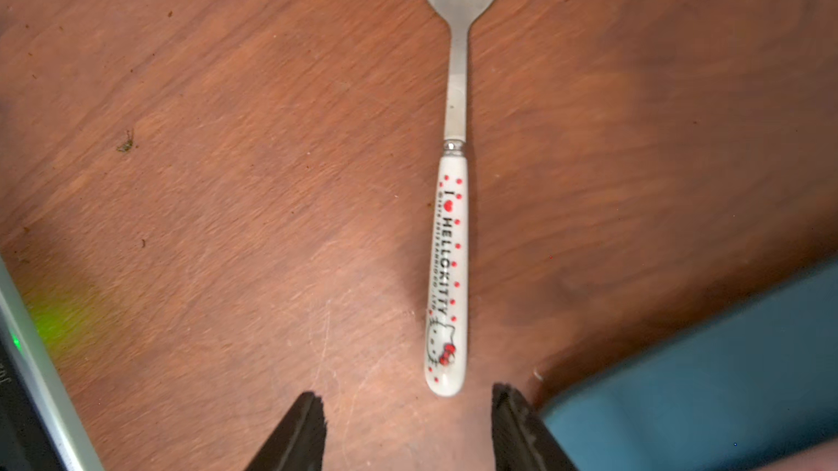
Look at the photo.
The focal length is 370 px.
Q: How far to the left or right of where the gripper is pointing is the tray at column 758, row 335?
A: Right 0.114 m
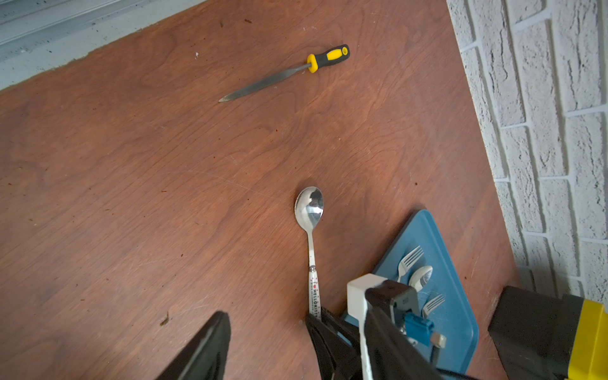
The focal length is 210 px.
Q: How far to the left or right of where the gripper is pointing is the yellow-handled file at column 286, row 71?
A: Left 0.016 m
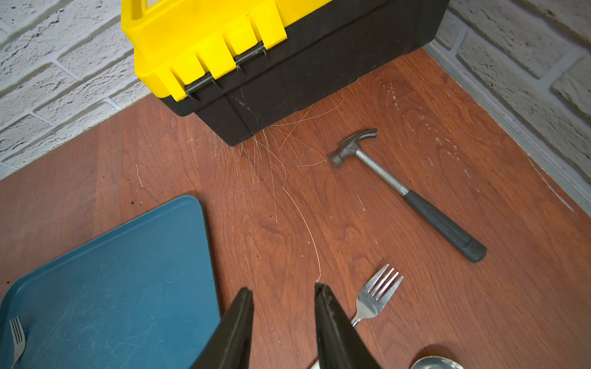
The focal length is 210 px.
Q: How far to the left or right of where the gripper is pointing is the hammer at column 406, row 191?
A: Right 0.130 m
